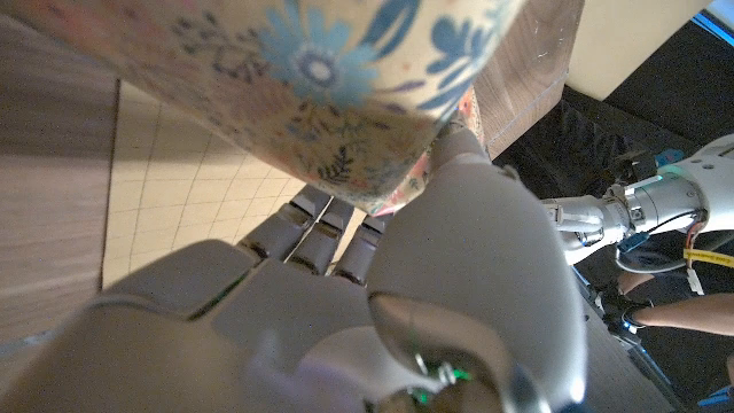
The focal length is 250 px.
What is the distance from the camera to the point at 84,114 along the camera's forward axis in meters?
0.079

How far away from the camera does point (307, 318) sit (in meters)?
0.061

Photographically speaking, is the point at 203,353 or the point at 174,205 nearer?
the point at 203,353

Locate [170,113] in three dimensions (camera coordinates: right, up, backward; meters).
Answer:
(-0.074, 0.035, -0.093)

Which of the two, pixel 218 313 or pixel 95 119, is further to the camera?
pixel 95 119

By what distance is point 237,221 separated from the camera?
0.513ft

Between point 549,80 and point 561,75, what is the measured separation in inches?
1.11

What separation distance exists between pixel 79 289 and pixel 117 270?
0.016 m

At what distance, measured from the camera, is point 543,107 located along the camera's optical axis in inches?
15.03

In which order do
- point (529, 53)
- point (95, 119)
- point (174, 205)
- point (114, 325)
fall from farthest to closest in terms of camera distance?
point (529, 53)
point (174, 205)
point (95, 119)
point (114, 325)

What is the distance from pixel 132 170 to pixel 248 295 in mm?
82

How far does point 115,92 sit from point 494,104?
0.955 feet

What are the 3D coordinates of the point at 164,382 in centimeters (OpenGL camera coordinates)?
(-3.7, -2.8, -4.5)

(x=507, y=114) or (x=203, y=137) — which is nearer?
(x=203, y=137)

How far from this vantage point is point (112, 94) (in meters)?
0.080

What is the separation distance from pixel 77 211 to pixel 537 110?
47.2cm

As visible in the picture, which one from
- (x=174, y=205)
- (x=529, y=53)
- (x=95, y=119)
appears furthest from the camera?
(x=529, y=53)

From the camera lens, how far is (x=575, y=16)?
0.774 feet

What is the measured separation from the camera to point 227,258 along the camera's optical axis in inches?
2.72

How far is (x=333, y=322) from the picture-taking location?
61 mm

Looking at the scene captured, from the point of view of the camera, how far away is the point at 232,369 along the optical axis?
5.0 centimetres

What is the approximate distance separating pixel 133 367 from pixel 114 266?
11.5 cm

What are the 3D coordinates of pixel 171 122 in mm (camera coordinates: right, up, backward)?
(-75, 32, -96)
